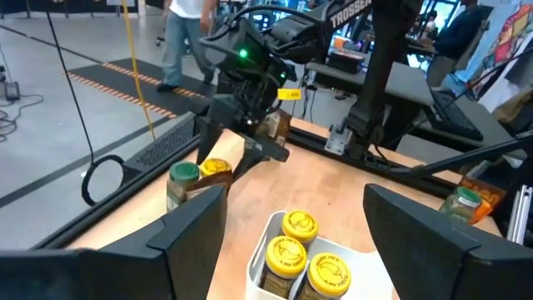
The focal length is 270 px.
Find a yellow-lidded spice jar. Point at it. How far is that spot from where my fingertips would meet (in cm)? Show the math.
Where the fingertips would meet: at (293, 199), depth ≈ 11.0 cm
Yellow-lidded spice jar: at (286, 255), depth ≈ 30.9 cm
Ahead = object depth − fingertip depth = 30.9 − 11.0 = 19.9 cm
Right of the fingertips ≈ 1.0 cm
Down from the fingertips ≈ 9.9 cm
Straight-line distance = √(ahead² + right² + down²) = √(19.9² + 1.0² + 9.9²) = 22.2 cm
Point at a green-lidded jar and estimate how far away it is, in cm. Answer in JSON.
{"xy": [184, 175], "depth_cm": 39.9}
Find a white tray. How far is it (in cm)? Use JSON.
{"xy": [371, 287], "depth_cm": 41.5}
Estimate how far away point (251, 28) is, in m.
0.363
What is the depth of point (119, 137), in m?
2.023
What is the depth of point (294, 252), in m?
0.314
